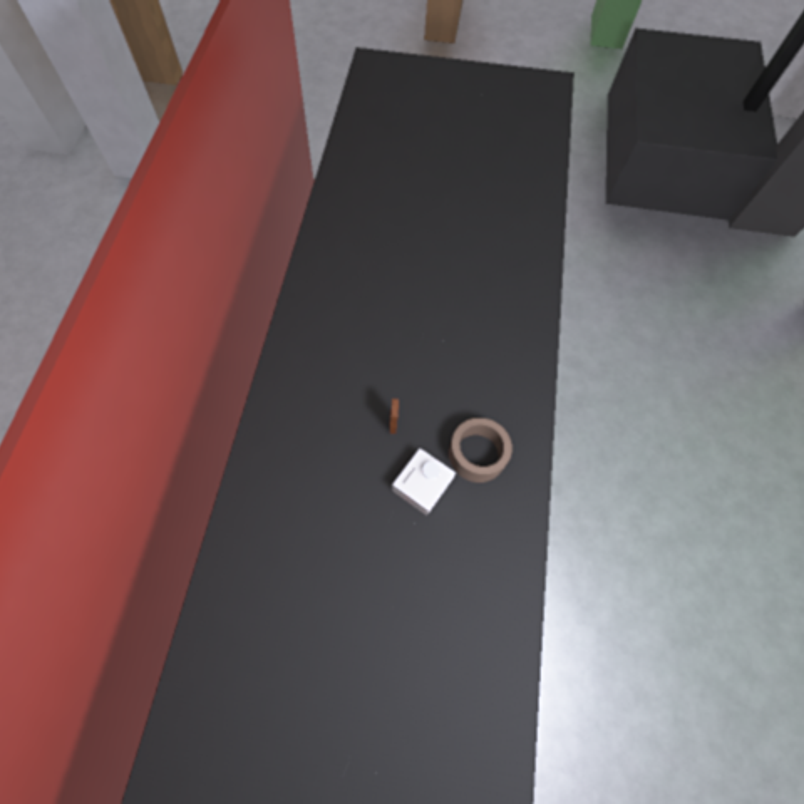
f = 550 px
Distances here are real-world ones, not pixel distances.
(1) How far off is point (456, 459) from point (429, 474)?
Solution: around 2.1 in
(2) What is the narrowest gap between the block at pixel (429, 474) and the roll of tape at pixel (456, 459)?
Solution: around 0.6 in
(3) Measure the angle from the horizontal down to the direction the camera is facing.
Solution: around 66 deg
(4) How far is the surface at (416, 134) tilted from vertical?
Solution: around 90 deg
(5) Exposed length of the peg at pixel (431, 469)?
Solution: around 0.5 in
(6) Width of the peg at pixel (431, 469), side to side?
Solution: around 1.1 in
